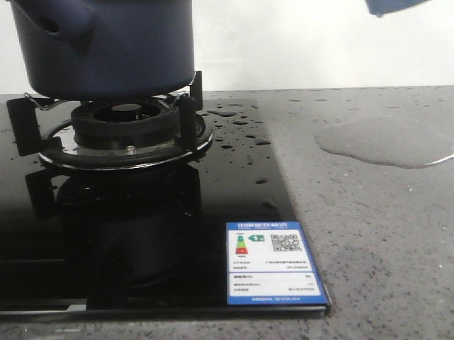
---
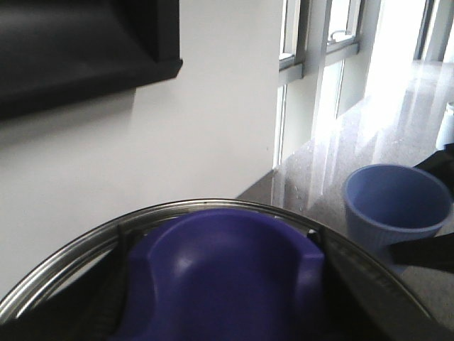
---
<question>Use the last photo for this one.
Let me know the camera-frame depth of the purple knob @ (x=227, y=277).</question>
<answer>~0.102 meters</answer>
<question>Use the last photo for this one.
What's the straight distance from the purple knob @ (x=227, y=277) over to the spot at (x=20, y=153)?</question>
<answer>~0.296 meters</answer>
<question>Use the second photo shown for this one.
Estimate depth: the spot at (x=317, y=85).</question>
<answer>~1.591 meters</answer>
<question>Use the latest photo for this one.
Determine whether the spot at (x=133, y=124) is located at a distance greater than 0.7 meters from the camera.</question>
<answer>no</answer>
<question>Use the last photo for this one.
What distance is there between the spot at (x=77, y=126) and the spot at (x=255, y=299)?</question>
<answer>~0.324 meters</answer>
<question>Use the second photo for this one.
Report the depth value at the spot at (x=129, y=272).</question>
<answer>~0.095 meters</answer>
